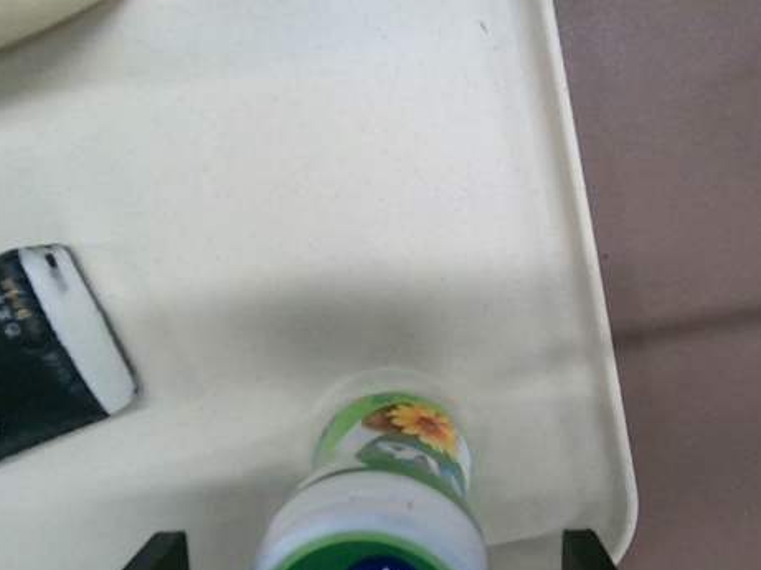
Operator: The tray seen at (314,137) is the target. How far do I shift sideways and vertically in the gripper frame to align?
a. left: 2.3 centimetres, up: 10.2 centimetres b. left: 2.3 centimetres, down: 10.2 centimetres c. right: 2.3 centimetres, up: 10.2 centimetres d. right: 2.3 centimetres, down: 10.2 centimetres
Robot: a. left: 2.3 centimetres, up: 10.2 centimetres
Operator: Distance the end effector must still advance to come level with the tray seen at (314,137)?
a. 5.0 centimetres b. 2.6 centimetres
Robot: a. 5.0 centimetres
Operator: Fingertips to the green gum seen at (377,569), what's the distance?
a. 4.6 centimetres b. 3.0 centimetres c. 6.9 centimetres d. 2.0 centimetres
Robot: b. 3.0 centimetres
